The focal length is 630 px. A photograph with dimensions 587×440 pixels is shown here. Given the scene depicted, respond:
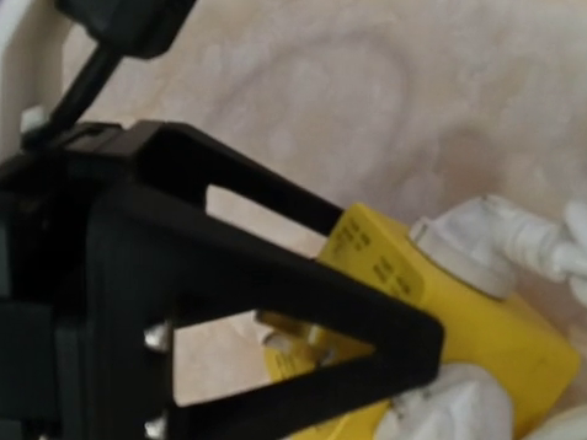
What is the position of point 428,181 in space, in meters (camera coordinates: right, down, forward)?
(0.053, -0.015, 0.242)

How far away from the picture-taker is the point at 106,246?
0.106 metres

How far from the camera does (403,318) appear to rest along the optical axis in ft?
0.430

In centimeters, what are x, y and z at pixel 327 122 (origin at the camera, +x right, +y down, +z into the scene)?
(1.5, -4.4, 28.2)

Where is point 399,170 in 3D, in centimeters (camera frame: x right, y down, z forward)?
(4.3, -2.0, 25.2)

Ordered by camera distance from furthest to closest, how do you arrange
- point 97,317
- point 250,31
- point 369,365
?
1. point 250,31
2. point 369,365
3. point 97,317

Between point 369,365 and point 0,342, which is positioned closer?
point 0,342

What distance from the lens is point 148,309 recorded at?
0.366 feet

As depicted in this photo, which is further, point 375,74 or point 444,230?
point 375,74

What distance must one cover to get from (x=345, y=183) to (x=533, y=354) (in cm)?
13.3

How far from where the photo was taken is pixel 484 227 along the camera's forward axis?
153 mm

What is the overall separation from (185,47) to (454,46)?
177mm

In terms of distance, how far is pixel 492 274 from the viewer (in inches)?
5.98

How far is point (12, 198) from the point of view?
111 millimetres

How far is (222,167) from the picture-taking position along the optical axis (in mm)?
192

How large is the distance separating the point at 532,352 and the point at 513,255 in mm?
27

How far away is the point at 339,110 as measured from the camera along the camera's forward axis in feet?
0.918

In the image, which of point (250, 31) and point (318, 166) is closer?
point (318, 166)

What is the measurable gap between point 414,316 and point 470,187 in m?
0.111

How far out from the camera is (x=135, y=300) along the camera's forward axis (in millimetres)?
110

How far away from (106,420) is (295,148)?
7.61 inches

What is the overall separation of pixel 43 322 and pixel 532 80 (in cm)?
19.1

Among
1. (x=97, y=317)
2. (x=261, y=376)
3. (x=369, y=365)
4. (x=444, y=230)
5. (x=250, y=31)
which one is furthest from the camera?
(x=250, y=31)
